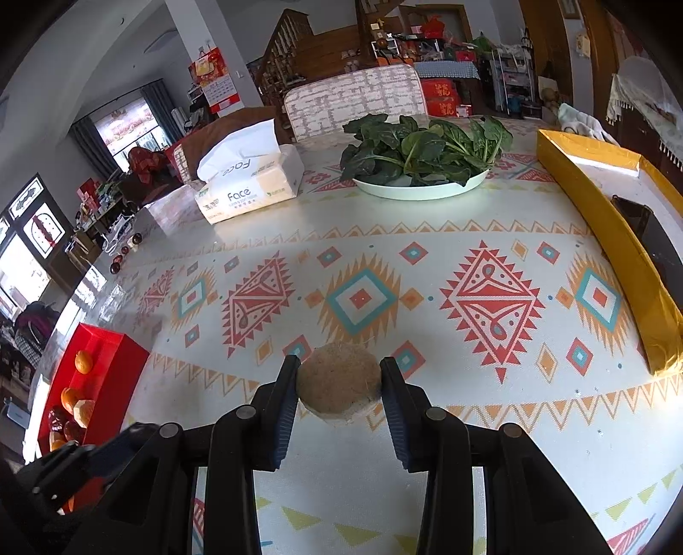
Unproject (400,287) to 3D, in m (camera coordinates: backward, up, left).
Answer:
(-0.181, 0.005, -0.044)

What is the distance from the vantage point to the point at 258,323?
0.20 m

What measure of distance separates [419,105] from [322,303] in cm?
72.7

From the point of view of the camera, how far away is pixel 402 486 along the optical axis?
102 mm

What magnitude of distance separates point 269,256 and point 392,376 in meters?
0.19

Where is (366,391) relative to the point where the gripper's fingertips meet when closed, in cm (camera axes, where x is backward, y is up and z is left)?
(3.3, -0.1, -1.0)

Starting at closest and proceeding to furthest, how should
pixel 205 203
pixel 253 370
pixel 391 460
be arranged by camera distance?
pixel 391 460 < pixel 253 370 < pixel 205 203

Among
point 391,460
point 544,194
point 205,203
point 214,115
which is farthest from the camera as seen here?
point 214,115

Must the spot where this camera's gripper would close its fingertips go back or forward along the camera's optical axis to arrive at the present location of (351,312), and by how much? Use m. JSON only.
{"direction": "forward", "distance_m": 0.051}

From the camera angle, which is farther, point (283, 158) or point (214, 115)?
point (214, 115)

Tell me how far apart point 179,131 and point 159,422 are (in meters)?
7.35

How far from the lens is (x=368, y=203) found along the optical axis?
0.26 metres

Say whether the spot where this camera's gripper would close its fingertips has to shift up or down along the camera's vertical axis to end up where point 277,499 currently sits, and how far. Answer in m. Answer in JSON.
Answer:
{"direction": "down", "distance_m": 0.078}

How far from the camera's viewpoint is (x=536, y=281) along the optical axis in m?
0.15

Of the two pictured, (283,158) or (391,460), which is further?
(283,158)

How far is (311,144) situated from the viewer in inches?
18.84

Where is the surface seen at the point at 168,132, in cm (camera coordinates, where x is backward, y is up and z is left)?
(-455.0, 402.1, 418.6)

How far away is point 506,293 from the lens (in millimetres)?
151

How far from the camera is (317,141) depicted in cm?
47.9

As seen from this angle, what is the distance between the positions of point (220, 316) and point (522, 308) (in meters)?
0.24

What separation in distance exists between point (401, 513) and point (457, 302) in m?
0.13

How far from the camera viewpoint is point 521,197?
0.670 ft

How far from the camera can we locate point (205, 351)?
7.77 inches

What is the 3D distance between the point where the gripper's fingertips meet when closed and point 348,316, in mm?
54

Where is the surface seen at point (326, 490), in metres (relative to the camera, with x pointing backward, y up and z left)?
(-0.110, -0.103, 0.006)

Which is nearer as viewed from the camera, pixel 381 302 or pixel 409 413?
pixel 409 413

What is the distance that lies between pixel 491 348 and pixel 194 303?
0.27m
